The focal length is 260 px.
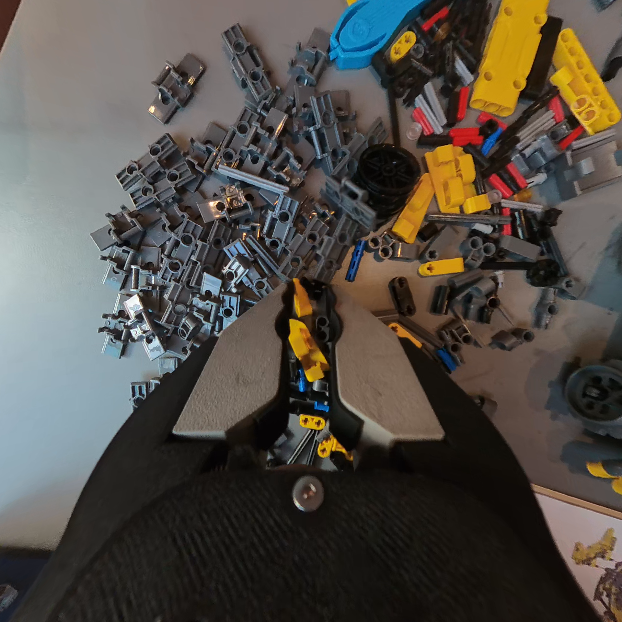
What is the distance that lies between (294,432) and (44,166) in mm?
213

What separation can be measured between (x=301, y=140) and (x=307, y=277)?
0.240 feet

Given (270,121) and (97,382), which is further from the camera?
(97,382)

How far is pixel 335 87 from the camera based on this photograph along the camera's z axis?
146 millimetres

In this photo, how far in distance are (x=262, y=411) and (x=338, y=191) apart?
4.44 inches

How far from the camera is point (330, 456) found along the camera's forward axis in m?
0.159

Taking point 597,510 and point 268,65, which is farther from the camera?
point 597,510

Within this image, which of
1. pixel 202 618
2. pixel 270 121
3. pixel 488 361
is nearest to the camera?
pixel 202 618

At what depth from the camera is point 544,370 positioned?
15.9 cm

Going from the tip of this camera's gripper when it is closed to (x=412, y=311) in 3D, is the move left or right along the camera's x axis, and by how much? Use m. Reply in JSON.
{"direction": "right", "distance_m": 0.058}

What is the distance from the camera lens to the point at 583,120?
13.9 centimetres

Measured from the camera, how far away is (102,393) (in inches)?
6.31

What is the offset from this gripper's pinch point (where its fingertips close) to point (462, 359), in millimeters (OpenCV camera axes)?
(89, 43, 1)

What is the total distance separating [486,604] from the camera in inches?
1.50

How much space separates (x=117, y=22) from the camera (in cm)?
14.2

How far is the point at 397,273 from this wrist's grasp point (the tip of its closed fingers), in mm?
52

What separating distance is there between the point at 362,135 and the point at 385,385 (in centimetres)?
12.6

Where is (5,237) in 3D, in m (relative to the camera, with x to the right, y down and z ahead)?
(-0.178, -0.043, 0.152)

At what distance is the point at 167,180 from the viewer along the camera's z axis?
0.141m

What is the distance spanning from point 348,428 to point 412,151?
0.500ft

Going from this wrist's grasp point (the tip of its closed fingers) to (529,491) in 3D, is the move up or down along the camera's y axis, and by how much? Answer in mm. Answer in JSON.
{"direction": "down", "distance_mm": 52}

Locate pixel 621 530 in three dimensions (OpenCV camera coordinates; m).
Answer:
(0.197, 0.139, 0.165)

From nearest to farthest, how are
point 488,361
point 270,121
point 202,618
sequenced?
point 202,618, point 270,121, point 488,361

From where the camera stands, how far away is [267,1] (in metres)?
0.142

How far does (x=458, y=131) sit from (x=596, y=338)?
147 mm

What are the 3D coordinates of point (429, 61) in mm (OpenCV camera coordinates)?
(63, -134, 139)

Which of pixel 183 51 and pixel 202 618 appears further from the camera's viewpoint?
pixel 183 51
